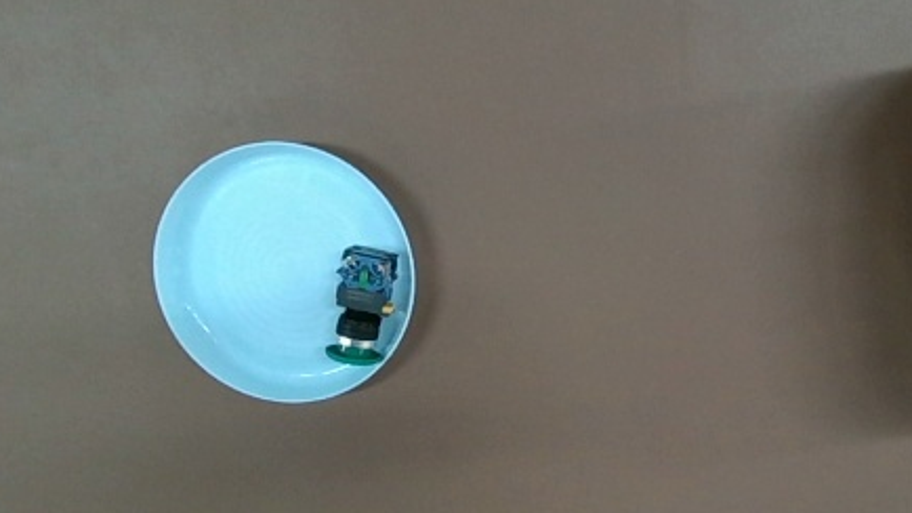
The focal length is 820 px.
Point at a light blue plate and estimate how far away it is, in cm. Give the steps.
Location: (255, 232)
Edge pixels: (195, 360), (372, 183)
Apparent span = √((372 − 195)² + (360 − 183)²) = 250 px
True span ≈ 18.3 cm
Depth = focal length × true span / apparent span = 820 × 18.3 / 250 = 60.0 cm
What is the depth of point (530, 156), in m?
0.56
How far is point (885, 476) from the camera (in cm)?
58.9
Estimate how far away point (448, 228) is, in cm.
57.0
